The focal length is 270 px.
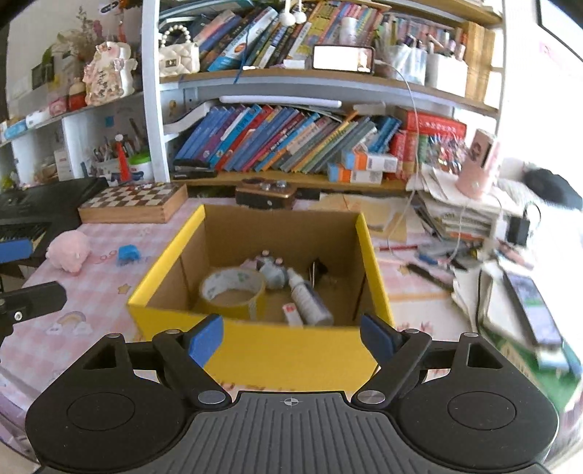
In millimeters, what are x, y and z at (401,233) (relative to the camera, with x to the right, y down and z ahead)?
(238, -41, 563)

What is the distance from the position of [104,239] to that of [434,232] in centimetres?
76.4

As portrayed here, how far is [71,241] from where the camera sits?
39.5 cm

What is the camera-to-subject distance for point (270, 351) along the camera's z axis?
0.23 meters

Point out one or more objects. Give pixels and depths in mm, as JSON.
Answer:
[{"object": "tape roll", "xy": [231, 291], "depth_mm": 395}, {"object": "pink plush pig", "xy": [70, 253], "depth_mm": 386}, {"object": "yellow cardboard box", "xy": [254, 350], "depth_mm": 230}]

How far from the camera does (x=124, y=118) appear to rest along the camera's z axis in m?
0.82

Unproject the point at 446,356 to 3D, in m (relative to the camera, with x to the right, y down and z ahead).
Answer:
(0.049, 0.033, 0.072)

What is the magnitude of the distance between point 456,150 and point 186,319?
795 mm

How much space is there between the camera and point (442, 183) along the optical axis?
588mm

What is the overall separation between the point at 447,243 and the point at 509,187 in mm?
653

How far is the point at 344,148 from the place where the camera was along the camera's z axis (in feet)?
2.31

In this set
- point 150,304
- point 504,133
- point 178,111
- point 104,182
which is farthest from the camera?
point 178,111

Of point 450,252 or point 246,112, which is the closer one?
point 450,252

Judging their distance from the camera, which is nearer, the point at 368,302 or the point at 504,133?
the point at 368,302

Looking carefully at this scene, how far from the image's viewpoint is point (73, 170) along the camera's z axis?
0.70 metres

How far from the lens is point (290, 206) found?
617mm

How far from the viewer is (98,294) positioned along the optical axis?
1.246 feet

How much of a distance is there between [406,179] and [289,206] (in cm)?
37.2
